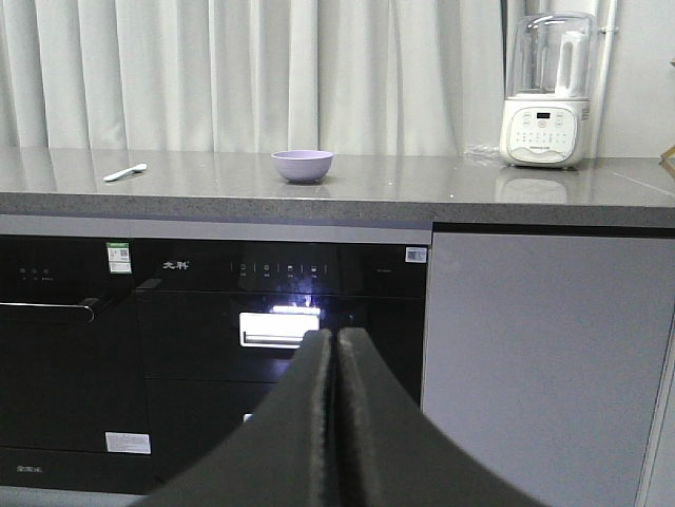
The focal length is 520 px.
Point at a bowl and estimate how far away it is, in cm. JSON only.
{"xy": [303, 166], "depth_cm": 107.6}
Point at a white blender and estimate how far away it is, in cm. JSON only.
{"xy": [546, 105], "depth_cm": 125.4}
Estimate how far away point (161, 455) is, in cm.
119.2
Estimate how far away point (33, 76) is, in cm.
162.2
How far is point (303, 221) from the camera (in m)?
1.00
